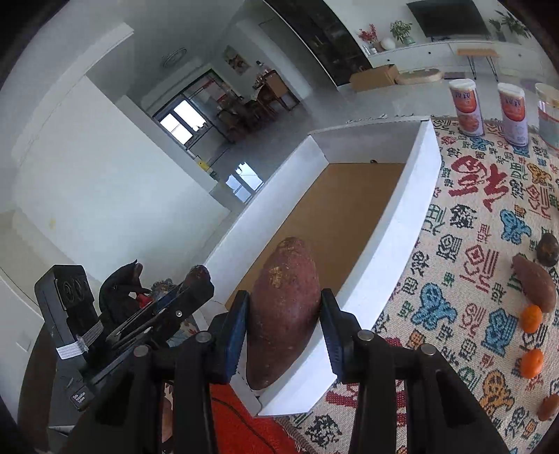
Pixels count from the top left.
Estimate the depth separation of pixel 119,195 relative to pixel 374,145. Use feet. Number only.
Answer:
3.5
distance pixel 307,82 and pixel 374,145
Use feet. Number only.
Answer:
14.2
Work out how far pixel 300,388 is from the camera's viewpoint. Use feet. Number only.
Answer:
0.6
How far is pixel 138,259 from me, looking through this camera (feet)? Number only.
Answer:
5.6
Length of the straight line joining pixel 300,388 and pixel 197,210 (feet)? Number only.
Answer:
6.5
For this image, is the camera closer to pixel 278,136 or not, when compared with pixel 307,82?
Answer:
Yep
